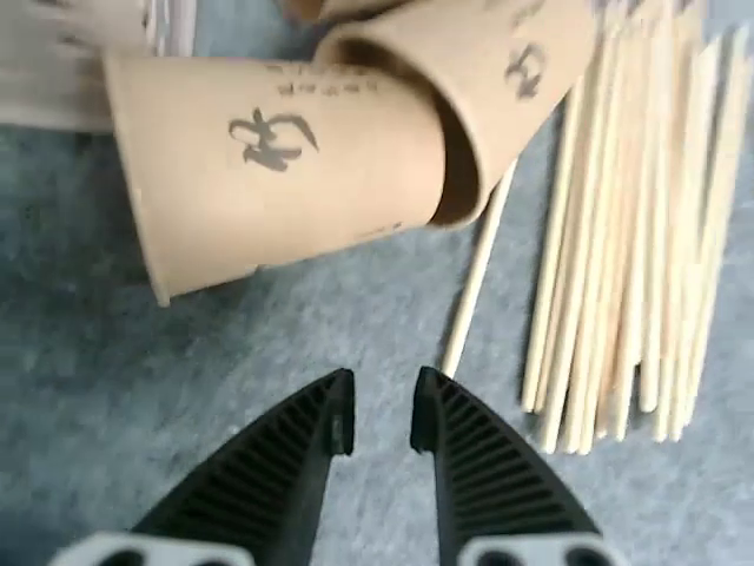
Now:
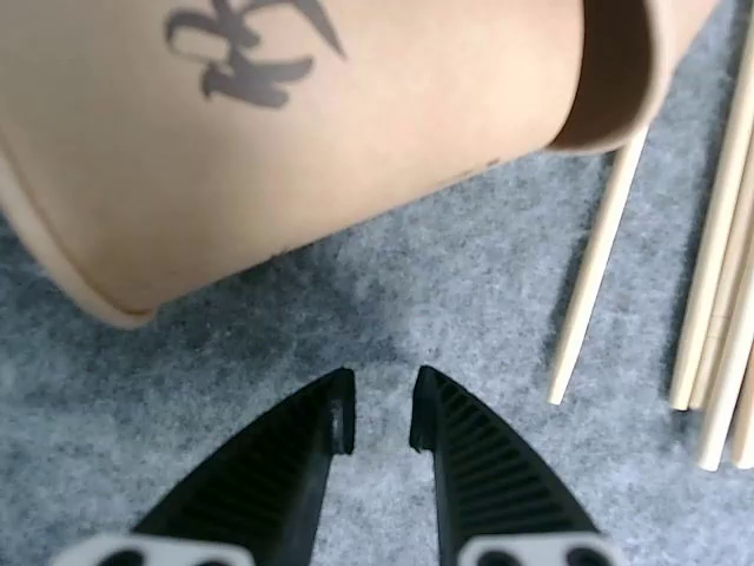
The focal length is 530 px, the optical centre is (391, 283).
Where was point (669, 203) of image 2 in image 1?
[514, 275]
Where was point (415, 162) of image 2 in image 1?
[352, 214]
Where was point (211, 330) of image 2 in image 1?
[191, 338]
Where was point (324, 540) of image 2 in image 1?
hidden
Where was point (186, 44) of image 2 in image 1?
[238, 134]
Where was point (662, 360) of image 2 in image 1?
[515, 377]
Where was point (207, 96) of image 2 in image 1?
[246, 160]
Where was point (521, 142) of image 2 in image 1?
[414, 213]
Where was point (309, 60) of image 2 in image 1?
[299, 150]
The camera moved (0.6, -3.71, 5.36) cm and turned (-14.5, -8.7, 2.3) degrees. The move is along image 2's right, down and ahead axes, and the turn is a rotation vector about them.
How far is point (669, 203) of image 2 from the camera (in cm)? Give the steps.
Match in image 1: (514, 275)
Lens distortion: small
Without the rotation = (514, 275) rotated by (14.5, 8.7, -2.3) degrees = (606, 126)
Disparity in y = 126 − 203 = -77 px
Pixels from centre = 126 − 283 = -157 px
Depth = (focal length × move down − pixels from centre × move ahead) ÷ disparity = (530 × (-3.71) − (-157) × 5.36) ÷ (-77) = (-1966.3 − (-841.52)) ÷ (-77) = -1124.78 ÷ (-77) = 14.6 cm
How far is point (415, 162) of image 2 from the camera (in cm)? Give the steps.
Match in image 1: (352, 214)
Lens distortion: small
Without the rotation = (352, 214) rotated by (14.5, 8.7, -2.3) degrees = (427, 70)
Disparity in y = 70 − 162 = -92 px
Pixels from centre = 70 − 283 = -213 px
Depth = (focal length × move down − pixels from centre × move ahead) ÷ disparity = (530 × (-3.71) − (-213) × 5.36) ÷ (-92) = (-1966.3 − (-1141.68)) ÷ (-92) = -824.62 ÷ (-92) = 9.0 cm
